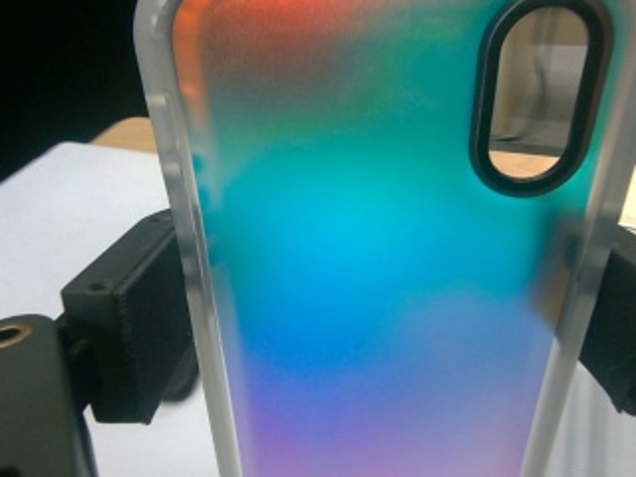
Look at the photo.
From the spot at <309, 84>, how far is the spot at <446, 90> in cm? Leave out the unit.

2

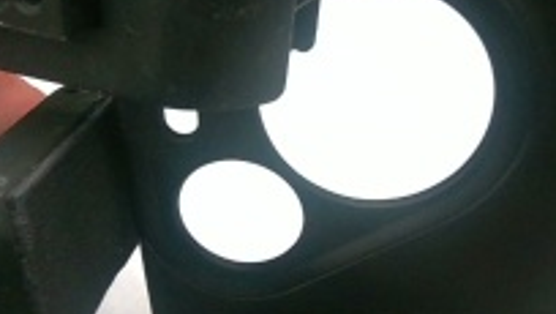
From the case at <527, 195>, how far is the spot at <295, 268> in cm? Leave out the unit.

4

